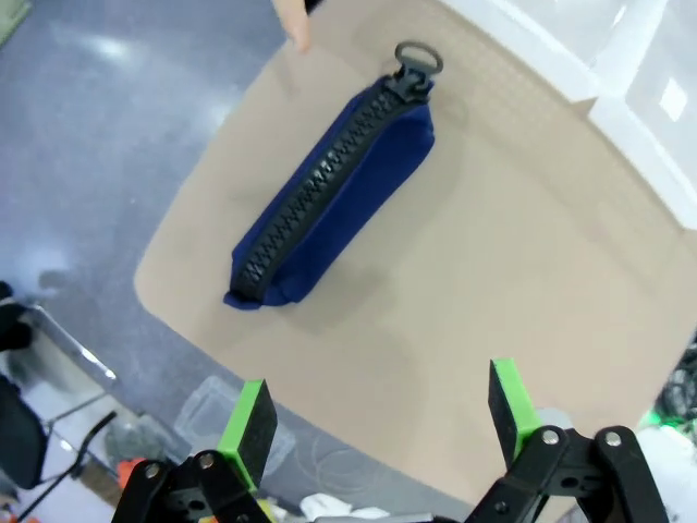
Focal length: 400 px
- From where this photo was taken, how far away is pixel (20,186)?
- 1.214 meters.
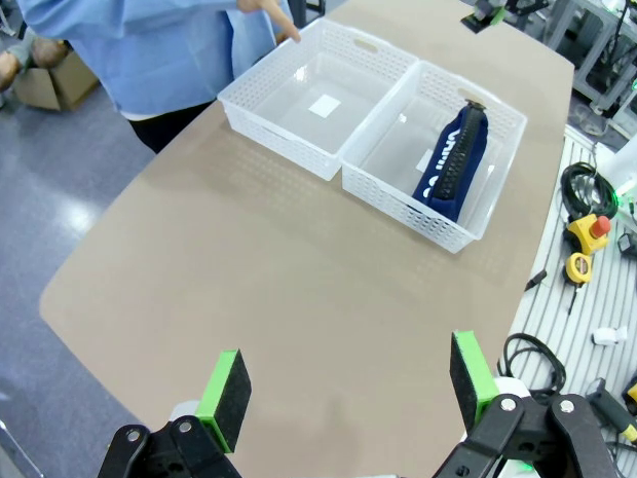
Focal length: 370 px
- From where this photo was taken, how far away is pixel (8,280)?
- 1.362 meters.
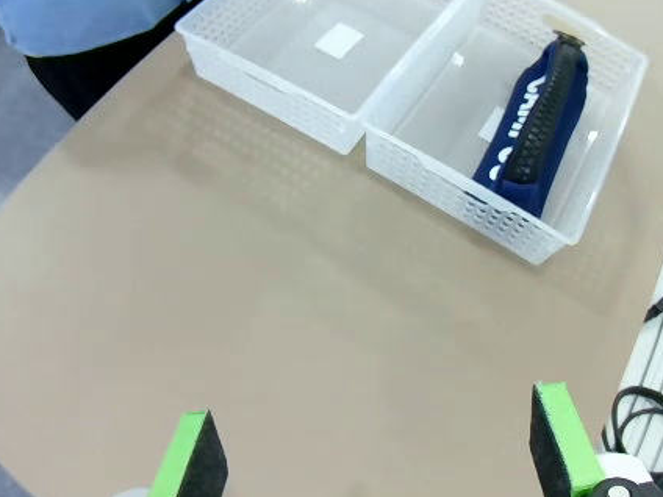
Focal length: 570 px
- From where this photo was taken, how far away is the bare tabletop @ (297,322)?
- 0.478 meters.
